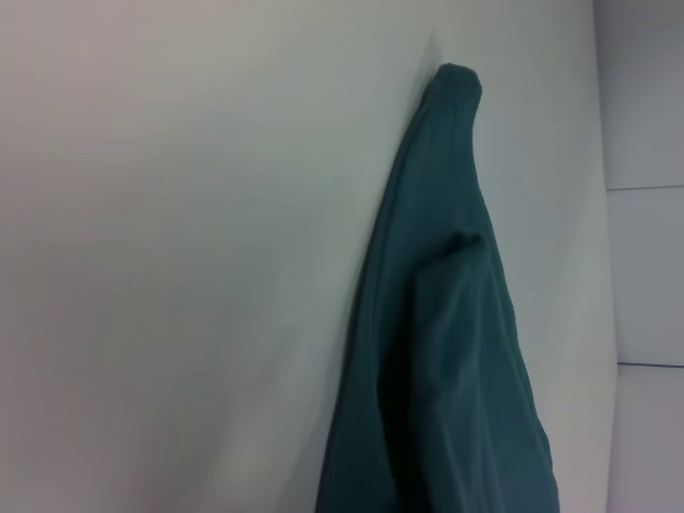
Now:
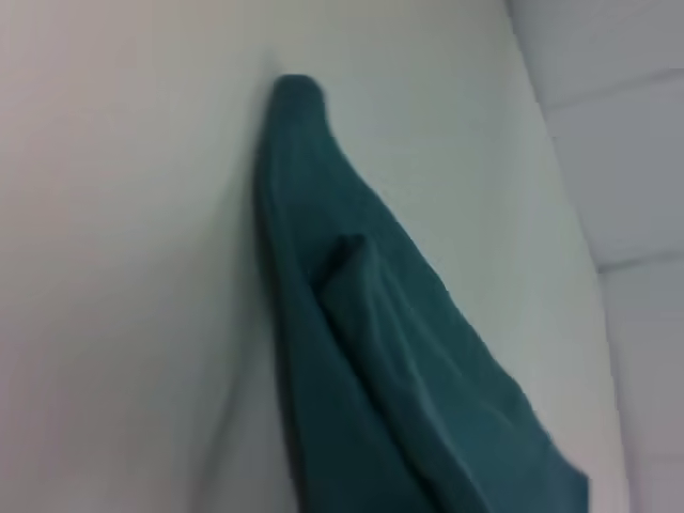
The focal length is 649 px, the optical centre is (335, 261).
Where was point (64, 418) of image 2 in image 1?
[241, 298]
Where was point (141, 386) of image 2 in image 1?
[296, 297]
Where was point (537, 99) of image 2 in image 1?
[604, 178]
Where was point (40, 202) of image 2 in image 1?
[264, 92]
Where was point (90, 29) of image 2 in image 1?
out of view
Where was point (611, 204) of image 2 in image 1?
[650, 299]
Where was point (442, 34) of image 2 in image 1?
[553, 84]
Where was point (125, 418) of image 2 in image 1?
[279, 320]
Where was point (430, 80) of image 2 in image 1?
[537, 121]
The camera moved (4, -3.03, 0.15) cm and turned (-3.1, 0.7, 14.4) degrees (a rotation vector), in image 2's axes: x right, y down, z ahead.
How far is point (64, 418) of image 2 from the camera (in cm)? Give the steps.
In image 1: (241, 298)
Lens distortion: small
Without the rotation = (241, 298) rotated by (3.1, -0.7, -14.4) degrees = (241, 286)
Shift in x = 241 - 64 = 177 px
Pixels from centre = 241 - 335 = -94 px
Depth = (focal length × move right - pixels from centre × move ahead) / shift = (649 × 4 - (-94) × 0.15) / 177 = (2596 - (-14.1)) / 177 = 2610.1 / 177 = 14.7 cm
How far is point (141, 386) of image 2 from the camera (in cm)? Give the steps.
In image 1: (296, 297)
Lens distortion: small
Without the rotation = (296, 297) rotated by (3.1, -0.7, -14.4) degrees = (294, 272)
Shift in x = 294 - 141 = 153 px
Pixels from centre = 294 - 335 = -41 px
Depth = (focal length × move right - pixels from centre × move ahead) / shift = (649 × 4 - (-41) × 0.15) / 153 = (2596 - (-6.15)) / 153 = 2602.15 / 153 = 17.0 cm
